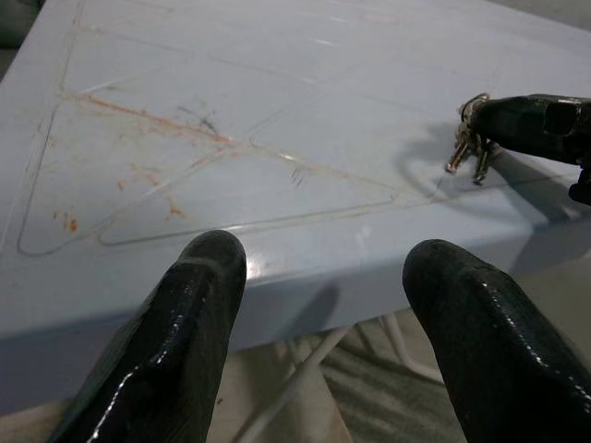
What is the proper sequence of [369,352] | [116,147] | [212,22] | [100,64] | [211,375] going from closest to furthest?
[211,375], [116,147], [100,64], [212,22], [369,352]

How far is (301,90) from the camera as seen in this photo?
257 millimetres

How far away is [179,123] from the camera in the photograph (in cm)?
20.3

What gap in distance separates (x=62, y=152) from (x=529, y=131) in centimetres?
22.3

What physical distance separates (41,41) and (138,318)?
0.305m

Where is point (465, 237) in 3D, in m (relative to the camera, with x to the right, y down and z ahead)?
(0.075, 0.008, 0.167)

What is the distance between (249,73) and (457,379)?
0.820ft

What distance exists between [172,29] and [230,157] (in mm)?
223

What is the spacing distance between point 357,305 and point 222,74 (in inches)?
7.50

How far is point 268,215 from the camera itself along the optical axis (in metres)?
0.154

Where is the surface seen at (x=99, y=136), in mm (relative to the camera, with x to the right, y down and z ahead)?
(-98, -41, 184)

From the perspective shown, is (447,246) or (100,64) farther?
(100,64)

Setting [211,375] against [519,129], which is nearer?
[211,375]

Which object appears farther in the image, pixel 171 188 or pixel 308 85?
pixel 308 85

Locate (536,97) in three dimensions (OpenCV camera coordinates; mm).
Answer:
(121, -62, 189)

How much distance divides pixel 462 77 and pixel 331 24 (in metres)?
0.173

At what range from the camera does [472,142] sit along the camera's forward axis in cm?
21.9

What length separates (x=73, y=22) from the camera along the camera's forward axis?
1.046 feet

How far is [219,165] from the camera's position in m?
0.177

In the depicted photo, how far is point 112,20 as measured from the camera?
33.6cm

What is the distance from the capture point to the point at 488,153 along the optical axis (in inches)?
8.29

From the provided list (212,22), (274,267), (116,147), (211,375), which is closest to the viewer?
(211,375)

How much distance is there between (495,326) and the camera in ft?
0.209
